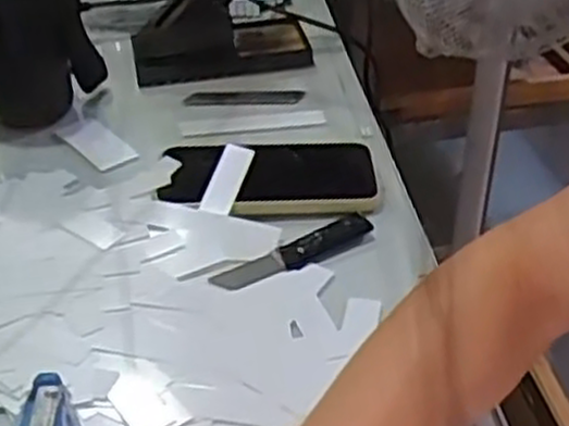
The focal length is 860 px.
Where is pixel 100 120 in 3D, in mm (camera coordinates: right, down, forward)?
(-153, -77, 722)

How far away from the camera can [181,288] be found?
549 mm

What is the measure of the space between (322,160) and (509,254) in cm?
25.4

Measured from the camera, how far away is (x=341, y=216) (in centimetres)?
60.8

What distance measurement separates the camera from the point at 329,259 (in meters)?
0.580

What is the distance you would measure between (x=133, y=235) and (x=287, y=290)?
12.0cm

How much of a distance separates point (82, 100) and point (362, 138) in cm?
24.6

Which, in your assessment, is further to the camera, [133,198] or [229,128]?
[229,128]

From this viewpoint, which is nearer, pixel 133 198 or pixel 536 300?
pixel 536 300

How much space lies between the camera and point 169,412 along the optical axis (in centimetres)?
46.0

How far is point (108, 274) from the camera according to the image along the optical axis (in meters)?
0.562

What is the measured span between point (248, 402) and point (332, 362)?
5.8cm

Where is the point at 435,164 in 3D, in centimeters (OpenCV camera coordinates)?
(26.4, -8.4, 150.2)

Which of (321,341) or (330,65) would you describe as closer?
(321,341)

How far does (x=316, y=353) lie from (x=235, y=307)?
0.213ft

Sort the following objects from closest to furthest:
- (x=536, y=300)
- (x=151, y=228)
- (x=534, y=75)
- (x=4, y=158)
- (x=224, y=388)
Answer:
1. (x=536, y=300)
2. (x=224, y=388)
3. (x=151, y=228)
4. (x=4, y=158)
5. (x=534, y=75)

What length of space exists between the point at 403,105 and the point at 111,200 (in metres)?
0.981

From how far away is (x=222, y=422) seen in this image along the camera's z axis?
45.8cm

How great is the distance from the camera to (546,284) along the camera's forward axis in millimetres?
411

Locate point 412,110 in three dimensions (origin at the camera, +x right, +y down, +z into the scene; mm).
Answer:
(228, -181, 1529)

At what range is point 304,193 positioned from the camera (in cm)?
62.4

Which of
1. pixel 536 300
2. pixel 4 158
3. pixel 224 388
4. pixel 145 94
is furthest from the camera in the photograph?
pixel 145 94

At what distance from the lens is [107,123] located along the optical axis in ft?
2.353
